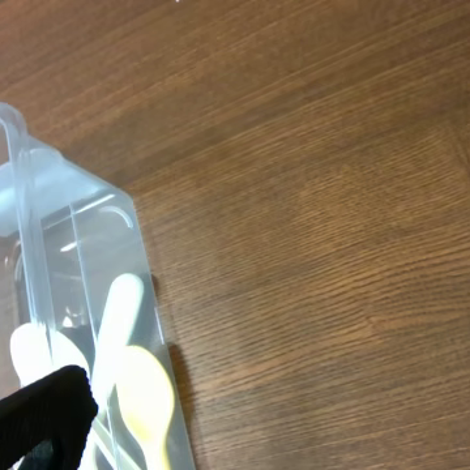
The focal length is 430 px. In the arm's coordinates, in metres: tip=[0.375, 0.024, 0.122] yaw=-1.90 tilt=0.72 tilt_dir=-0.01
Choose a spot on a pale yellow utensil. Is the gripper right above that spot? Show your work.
Pale yellow utensil: at (141, 379)
Spot straight below the gripper: (365, 361)
Error right in the picture ≈ -0.123 m
Error up in the picture ≈ -0.011 m
Picture right, in the arm's axes = (cos(yaw), sin(yaw)) = (cos(-1.90), sin(-1.90)) = (-0.323, -0.946)
Picture up, in the arm's axes = (-sin(yaw), cos(yaw)) = (0.946, -0.323)
Move = error right × picture right + error up × picture up = -0.123 × (-0.323, -0.946) + (-0.011) × (0.946, -0.323) = (0.029, 0.120) m
Target = tip + move = (0.375, 0.024) + (0.029, 0.120) = (0.404, 0.144) m
Distance to move = √(0.029² + 0.120²) = 0.123 m
Lined up (within 0.02 m)? 0.123 ≥ 0.02, so no
